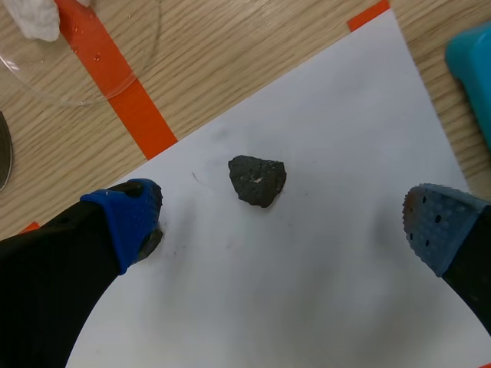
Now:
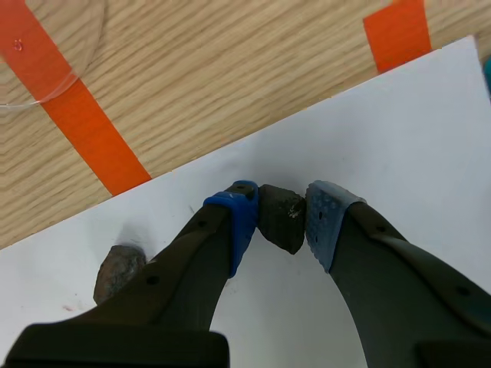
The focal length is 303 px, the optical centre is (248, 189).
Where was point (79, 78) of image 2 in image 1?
[137, 78]
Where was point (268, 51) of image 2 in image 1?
[276, 50]
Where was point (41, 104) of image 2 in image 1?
[107, 100]
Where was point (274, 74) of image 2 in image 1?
[282, 67]
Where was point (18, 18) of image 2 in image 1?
[99, 38]
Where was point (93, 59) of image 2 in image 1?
[148, 63]
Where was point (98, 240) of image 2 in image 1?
hidden
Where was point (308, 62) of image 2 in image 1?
[308, 56]
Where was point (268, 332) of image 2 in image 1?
[287, 304]
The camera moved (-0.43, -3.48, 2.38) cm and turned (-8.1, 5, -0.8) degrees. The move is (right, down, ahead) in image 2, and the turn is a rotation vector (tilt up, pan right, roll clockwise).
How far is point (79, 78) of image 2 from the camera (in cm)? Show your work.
Same point in image 1: (137, 78)
Lens distortion: small
Without the rotation = (137, 78) rotated by (8.1, -5, 0.8) degrees = (99, 19)
Disparity in y = 19 - 78 = -59 px
Pixels from centre = 19 - 189 = -170 px
Depth = (focal length · move down - pixels from centre · move ahead) / disparity = (303 · (-3.48) - (-170) · 2.38) / (-59) = (-1054.44 - (-404.6)) / (-59) = -649.84 / (-59) = 11.0 cm
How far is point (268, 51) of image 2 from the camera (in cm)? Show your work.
Same point in image 1: (276, 50)
Lens distortion: small
Without the rotation = (276, 50) rotated by (8.1, -5, 0.8) degrees = (253, -5)
Disparity in y = -5 - 51 = -56 px
Pixels from centre = -5 - 189 = -194 px
Depth = (focal length · move down - pixels from centre · move ahead) / disparity = (303 · (-3.48) - (-194) · 2.38) / (-56) = (-1054.44 - (-461.72)) / (-56) = -592.72 / (-56) = 10.6 cm
